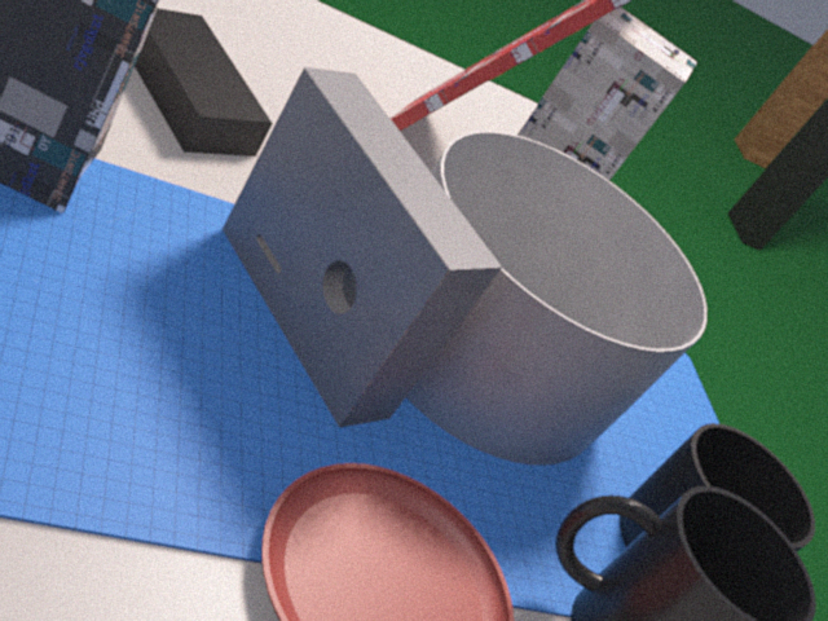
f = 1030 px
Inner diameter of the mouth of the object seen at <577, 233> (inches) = 7
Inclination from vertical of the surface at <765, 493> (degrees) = 0
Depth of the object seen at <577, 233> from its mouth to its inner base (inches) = 4
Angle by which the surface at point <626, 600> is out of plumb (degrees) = 0
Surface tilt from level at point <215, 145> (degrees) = 90
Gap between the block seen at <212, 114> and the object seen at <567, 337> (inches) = 5
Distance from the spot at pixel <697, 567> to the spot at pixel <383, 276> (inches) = 8
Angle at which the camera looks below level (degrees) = 34
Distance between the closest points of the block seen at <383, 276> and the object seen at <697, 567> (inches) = 4
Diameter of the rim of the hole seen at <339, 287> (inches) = 1
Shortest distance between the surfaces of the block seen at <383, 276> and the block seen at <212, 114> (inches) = 3
